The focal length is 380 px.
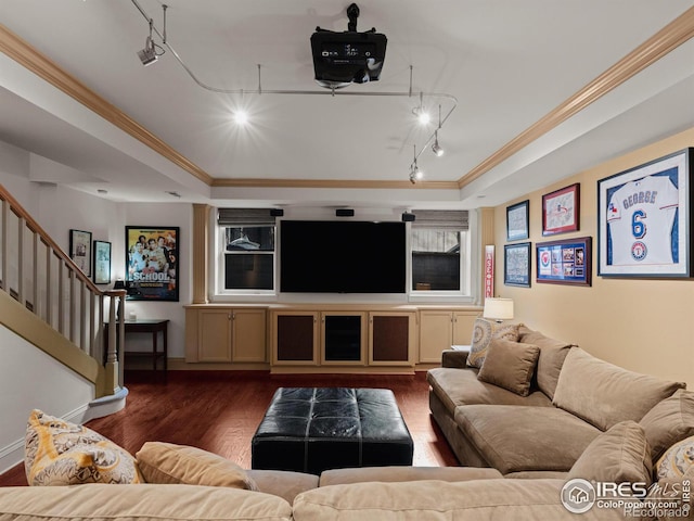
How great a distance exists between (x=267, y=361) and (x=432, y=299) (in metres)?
2.53

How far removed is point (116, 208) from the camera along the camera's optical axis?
5.25 metres

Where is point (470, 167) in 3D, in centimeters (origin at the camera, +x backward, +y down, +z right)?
(-425, -103, 137)

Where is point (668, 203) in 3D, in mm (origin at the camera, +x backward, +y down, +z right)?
(-2352, -350, 1975)

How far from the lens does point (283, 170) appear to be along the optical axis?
4398mm

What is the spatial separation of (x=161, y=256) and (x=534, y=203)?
189 inches

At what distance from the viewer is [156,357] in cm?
503

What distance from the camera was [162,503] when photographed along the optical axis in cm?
90

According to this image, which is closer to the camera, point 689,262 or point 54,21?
point 54,21

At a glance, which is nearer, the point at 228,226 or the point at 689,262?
the point at 689,262

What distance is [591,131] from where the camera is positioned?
241 centimetres

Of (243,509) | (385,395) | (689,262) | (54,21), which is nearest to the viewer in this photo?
(243,509)

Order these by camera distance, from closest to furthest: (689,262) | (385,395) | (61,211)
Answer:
1. (689,262)
2. (385,395)
3. (61,211)

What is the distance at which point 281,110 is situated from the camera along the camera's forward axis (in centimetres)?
270

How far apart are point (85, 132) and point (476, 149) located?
312 cm

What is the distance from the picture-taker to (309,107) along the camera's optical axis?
2.65m

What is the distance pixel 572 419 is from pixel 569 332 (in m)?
1.39

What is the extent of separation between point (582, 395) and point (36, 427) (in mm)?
2755

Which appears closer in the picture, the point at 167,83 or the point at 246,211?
the point at 167,83

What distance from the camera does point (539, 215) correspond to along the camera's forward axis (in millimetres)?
4078

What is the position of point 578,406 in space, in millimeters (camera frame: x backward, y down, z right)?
(-2420, 922, 1463)

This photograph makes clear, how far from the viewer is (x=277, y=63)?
2.11 m

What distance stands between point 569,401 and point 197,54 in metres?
3.05
